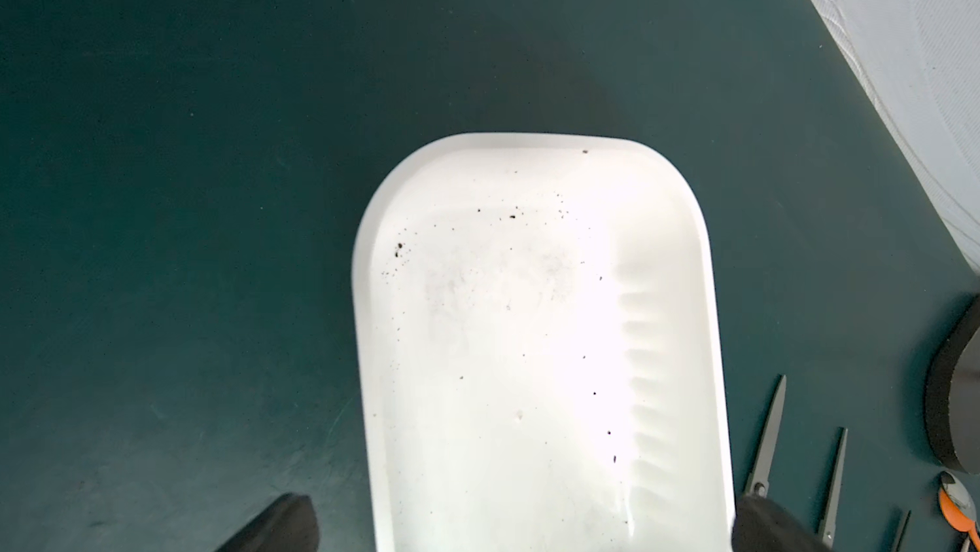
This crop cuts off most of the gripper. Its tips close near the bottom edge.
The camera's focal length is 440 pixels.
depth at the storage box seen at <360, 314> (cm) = 14.7
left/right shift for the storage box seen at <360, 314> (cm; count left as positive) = 5.6
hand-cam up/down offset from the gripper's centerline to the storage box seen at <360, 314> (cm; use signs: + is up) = 1.1
